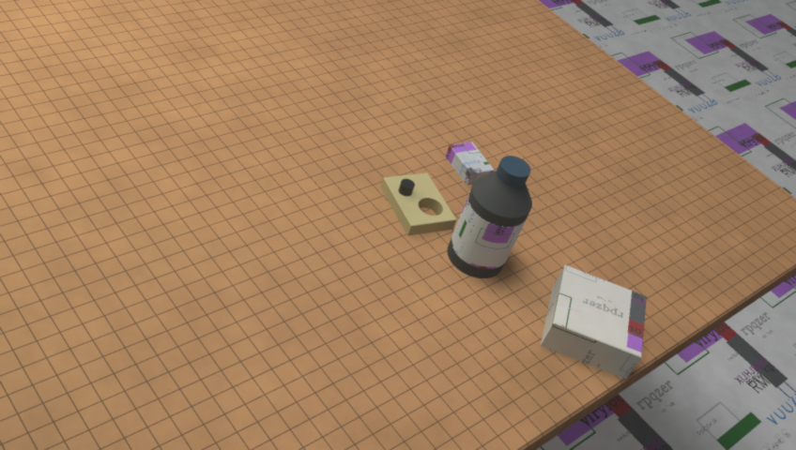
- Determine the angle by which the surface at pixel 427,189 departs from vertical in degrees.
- 90°.
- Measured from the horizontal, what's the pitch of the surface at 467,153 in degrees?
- 0°.
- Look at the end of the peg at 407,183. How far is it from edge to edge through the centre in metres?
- 0.015 m.
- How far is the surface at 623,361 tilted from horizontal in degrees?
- 90°.
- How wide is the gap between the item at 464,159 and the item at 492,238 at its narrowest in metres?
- 0.080 m.
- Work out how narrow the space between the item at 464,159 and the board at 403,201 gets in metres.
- 0.047 m.
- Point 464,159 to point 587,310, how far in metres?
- 0.240 m.
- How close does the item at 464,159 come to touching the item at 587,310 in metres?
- 0.159 m.
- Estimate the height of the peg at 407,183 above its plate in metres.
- 0.012 m.
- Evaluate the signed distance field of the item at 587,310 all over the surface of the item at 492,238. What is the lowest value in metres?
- 0.054 m.
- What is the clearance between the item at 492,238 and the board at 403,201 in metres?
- 0.011 m.
